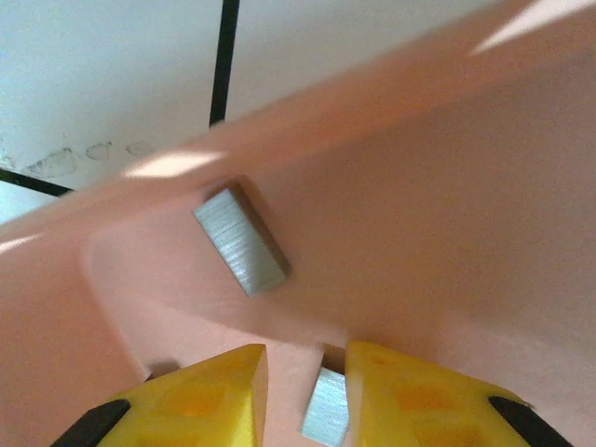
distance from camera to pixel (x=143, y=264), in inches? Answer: 4.1 inches
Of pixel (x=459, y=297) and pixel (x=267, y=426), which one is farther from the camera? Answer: pixel (x=267, y=426)
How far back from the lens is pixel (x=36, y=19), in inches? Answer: 3.6 inches
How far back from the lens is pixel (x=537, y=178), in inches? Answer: 3.0 inches
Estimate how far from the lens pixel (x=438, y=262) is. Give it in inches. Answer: 3.4 inches
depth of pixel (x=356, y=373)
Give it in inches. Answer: 3.1 inches
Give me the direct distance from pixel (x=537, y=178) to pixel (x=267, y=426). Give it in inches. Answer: 4.0 inches
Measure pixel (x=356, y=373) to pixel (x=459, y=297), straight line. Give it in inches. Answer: 1.2 inches
